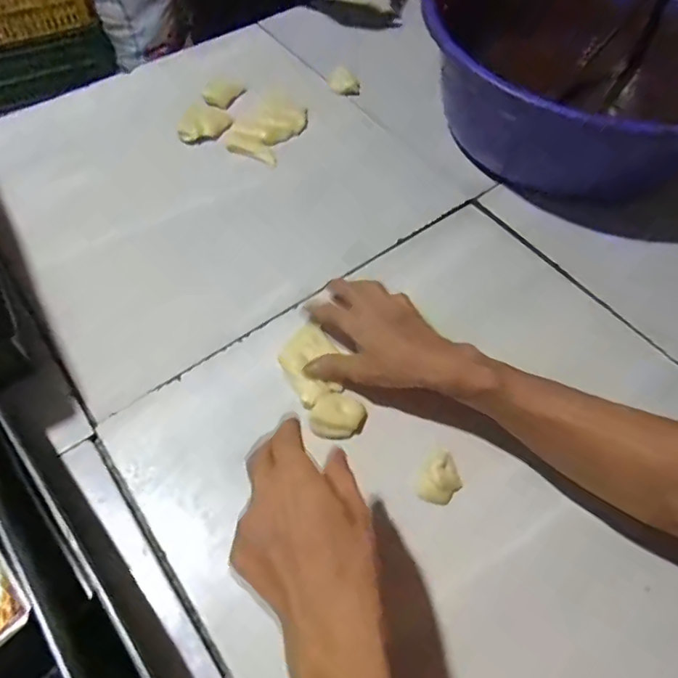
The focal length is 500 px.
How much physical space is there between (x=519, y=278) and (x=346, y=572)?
43.7 cm

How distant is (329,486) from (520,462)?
225 mm

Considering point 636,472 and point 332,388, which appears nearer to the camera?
point 636,472

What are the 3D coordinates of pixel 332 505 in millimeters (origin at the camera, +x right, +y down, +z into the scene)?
(-4, 97, 294)

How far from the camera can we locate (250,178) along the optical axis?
68.0 cm

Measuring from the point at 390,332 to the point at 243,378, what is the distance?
8.26 inches

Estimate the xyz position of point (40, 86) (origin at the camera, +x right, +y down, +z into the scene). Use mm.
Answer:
(-1201, -1015, 2029)

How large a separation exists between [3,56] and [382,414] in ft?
7.378

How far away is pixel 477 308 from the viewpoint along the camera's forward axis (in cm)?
64.0

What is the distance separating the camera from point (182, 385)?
537mm

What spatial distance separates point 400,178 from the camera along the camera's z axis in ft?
2.016

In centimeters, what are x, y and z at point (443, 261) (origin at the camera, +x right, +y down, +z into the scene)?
(13.3, -9.9, 64.3)

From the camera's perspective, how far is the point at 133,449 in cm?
47.6

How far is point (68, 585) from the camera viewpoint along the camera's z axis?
338mm

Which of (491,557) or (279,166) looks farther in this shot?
(279,166)

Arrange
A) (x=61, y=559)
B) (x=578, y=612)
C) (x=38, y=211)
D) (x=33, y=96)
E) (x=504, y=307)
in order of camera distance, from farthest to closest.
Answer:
(x=33, y=96) > (x=38, y=211) > (x=504, y=307) > (x=578, y=612) > (x=61, y=559)

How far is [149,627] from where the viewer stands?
0.379 m

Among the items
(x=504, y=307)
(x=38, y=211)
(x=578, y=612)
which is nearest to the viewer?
(x=578, y=612)

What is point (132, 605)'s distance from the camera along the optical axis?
15.20 inches

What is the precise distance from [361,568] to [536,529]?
0.227m

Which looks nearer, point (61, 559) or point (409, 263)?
point (61, 559)

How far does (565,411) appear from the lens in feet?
1.243

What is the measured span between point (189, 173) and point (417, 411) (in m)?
0.469
